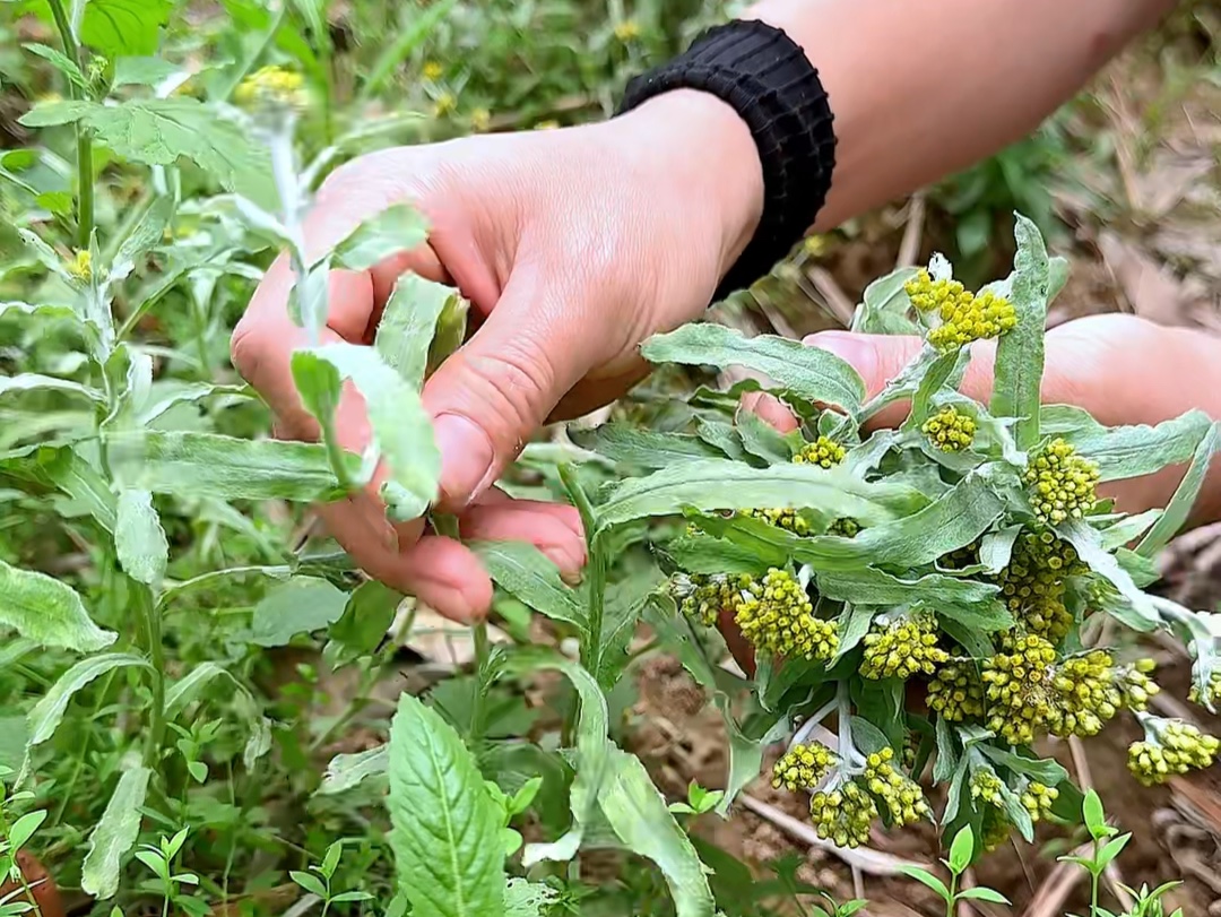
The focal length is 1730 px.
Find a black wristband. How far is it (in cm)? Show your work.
Pixel: (772, 124)
Edges: (726, 25), (796, 240)
Apparent size = sqrt((796 - 726)^2 + (240 - 25)^2) = 226 px
Real size ≈ 7.5 cm
Depth = focal length * real size / apparent size = 1730 * 7.5 / 226 = 57.4 cm
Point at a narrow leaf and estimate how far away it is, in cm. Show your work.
Pixel: (1023, 338)
Edges: (1019, 448), (1033, 224)
Apparent size = sqrt((1033 - 1019)^2 + (448 - 224)^2) = 224 px
Real size ≈ 5.1 cm
Depth = focal length * real size / apparent size = 1730 * 5.1 / 224 = 39.4 cm
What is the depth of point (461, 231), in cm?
46.1
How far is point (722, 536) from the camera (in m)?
0.394
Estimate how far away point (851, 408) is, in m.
0.415
